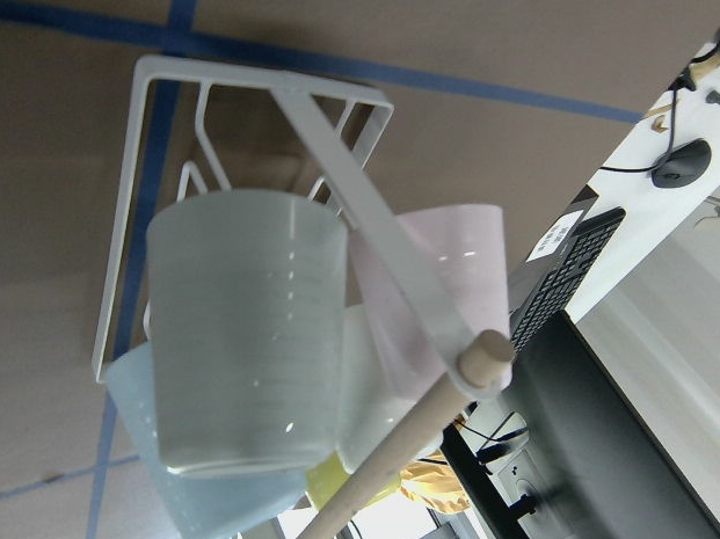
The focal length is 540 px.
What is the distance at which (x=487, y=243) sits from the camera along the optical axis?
23.7 cm

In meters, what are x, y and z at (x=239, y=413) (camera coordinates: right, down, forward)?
(-0.037, 0.044, 0.163)

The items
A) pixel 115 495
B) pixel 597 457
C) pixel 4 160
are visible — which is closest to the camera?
pixel 4 160

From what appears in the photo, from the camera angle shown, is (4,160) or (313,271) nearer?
(313,271)

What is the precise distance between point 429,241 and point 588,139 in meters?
0.288

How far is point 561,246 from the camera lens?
697 millimetres

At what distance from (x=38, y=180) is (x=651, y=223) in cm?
102.7

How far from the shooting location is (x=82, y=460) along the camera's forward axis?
45.5 centimetres

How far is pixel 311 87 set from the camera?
0.261m

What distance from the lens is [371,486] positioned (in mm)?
225

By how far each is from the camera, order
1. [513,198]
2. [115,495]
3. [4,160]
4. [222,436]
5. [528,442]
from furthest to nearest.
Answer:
1. [528,442]
2. [115,495]
3. [513,198]
4. [4,160]
5. [222,436]

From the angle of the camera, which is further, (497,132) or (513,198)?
(513,198)

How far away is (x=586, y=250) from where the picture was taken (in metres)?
0.894

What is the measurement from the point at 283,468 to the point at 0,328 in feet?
0.700

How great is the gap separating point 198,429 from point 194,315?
0.035m

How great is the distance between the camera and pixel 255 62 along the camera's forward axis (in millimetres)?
248

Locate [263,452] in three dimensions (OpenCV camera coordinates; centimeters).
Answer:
(-2.9, 5.6, 16.3)

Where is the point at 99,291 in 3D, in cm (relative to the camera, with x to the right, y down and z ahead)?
(-15.2, 1.3, 31.3)

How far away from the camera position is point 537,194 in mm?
478

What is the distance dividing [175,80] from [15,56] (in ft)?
0.197

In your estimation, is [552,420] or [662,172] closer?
[552,420]

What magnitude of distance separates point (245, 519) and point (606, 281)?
110.1cm

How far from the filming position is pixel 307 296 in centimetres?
17.8
